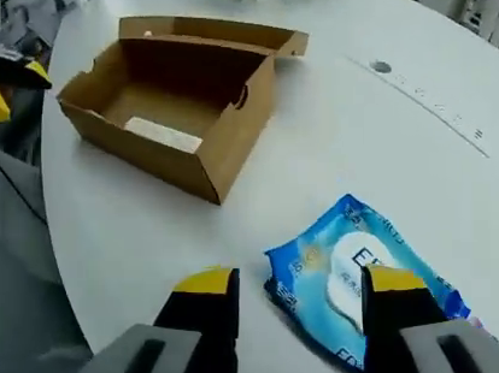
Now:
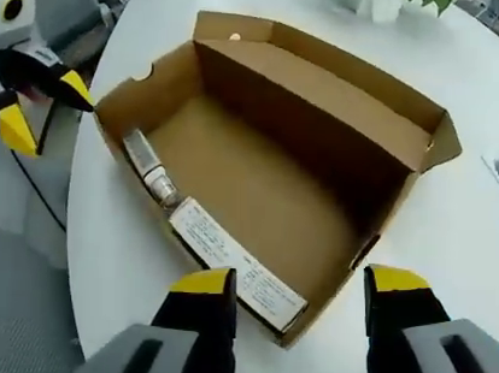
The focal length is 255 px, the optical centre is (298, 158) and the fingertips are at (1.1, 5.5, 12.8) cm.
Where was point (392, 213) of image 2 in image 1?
[258, 73]
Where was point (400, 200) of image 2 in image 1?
[264, 72]
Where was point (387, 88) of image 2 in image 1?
[264, 34]
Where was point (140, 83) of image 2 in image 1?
[88, 75]
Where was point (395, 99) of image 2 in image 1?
[267, 38]
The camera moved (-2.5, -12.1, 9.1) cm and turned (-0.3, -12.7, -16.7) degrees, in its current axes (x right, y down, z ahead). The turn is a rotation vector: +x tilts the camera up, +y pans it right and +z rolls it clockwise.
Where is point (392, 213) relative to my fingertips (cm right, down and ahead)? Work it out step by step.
Same point in image 1: (258, 73)
Lens distortion: too large to triangulate
Estimated depth ≈ 15.3 cm
Right of the camera ≈ 6.0 cm
Down from the camera ≈ 3.6 cm
From the fingertips = (right, down, depth) - fingertips = (6.0, 3.6, 15.3) - (1.1, 5.5, 12.8) = (4.9, -1.9, 2.5) cm
Would closing now pinch that exact spot? no
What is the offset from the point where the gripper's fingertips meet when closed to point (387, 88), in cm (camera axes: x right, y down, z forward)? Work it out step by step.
Same point in image 1: (264, 34)
Lens distortion: too large to triangulate
Estimated depth ≈ 30.7 cm
Right of the camera ≈ 11.5 cm
Down from the camera ≈ -9.1 cm
From the fingertips = (right, down, depth) - fingertips = (11.5, -9.1, 30.7) - (1.1, 5.5, 12.8) = (10.4, -14.6, 17.9) cm
Would closing now pinch that exact spot? no
